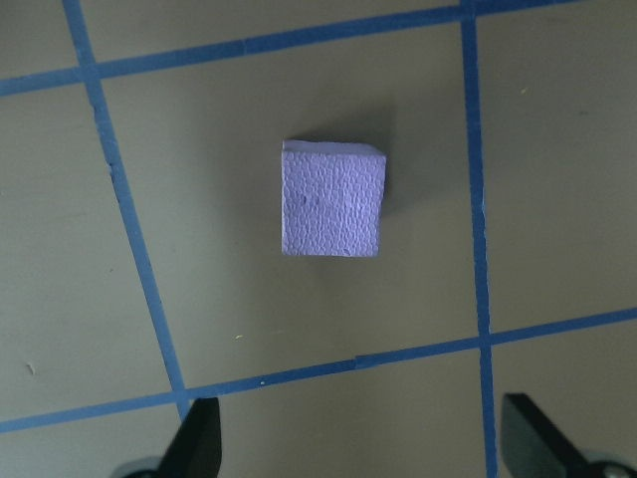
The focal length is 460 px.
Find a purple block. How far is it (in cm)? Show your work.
Position in the image: (332, 179)
Edge pixels: (282, 197), (381, 200)
Apparent span = √((381 − 282)² + (200 − 197)²) = 99 px
Real span ≈ 5.5 cm
Distance = focal length × real span / apparent span = 460 × 5.5 / 99 = 25.6 cm
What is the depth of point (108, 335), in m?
0.337
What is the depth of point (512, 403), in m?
0.137
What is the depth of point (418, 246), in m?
0.332
